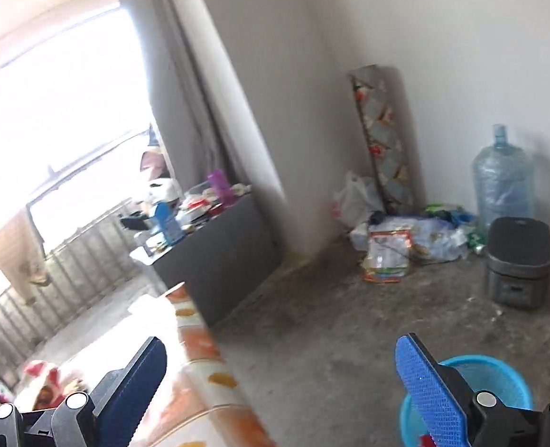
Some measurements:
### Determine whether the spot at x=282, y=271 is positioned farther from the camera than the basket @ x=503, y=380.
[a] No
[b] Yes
b

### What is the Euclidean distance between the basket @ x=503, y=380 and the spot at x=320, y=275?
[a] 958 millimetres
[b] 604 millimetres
a

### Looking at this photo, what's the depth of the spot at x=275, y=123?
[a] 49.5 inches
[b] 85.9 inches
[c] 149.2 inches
a

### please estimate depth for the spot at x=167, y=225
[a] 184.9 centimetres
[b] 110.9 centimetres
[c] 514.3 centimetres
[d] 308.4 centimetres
b

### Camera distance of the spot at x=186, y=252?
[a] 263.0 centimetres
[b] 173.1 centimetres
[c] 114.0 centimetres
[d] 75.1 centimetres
c

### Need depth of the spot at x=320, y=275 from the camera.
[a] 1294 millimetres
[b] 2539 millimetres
a

